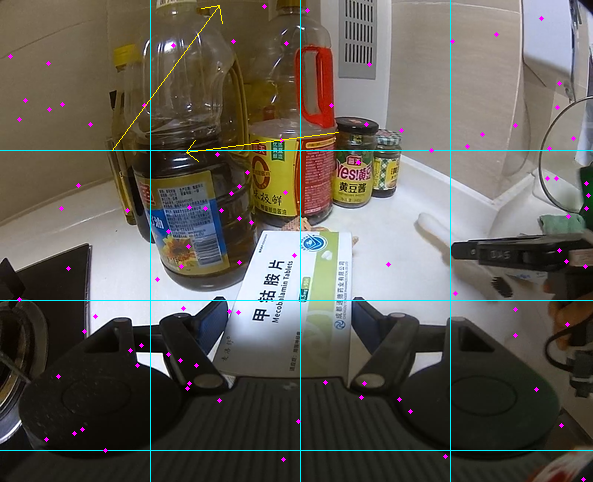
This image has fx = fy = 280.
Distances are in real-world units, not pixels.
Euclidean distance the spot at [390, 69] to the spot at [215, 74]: 34.0 centimeters
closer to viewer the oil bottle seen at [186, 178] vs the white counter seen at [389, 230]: the oil bottle
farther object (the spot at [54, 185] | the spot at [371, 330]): the spot at [54, 185]
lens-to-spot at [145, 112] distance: 18.3 centimeters
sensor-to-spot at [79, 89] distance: 28.5 centimeters
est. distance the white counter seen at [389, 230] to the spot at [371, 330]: 27.1 centimeters
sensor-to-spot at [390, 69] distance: 38.9 centimeters
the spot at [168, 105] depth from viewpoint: 18.4 centimeters
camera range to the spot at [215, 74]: 19.2 centimeters
